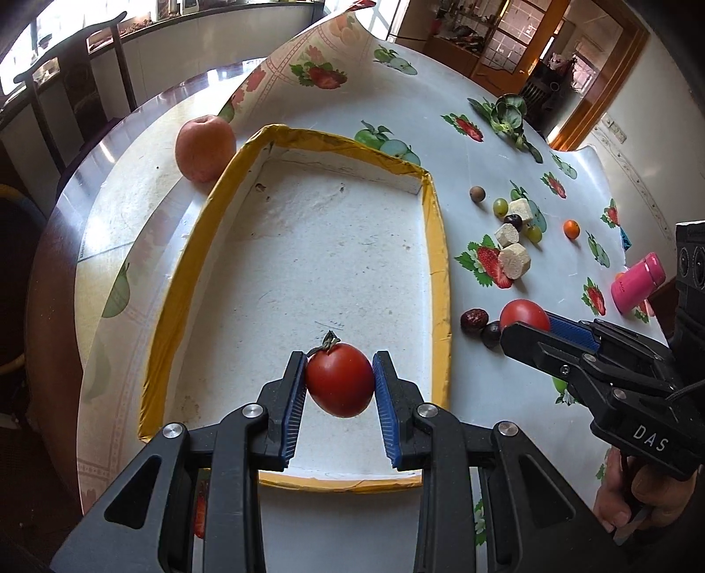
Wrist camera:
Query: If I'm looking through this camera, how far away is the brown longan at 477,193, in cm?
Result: 30.7
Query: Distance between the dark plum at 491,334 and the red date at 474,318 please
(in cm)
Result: 2.4
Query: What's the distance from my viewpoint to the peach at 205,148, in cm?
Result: 21.2
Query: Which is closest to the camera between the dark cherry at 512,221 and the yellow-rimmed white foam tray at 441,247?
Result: yellow-rimmed white foam tray
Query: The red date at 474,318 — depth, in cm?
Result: 21.9
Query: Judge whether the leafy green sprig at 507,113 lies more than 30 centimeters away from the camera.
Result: yes
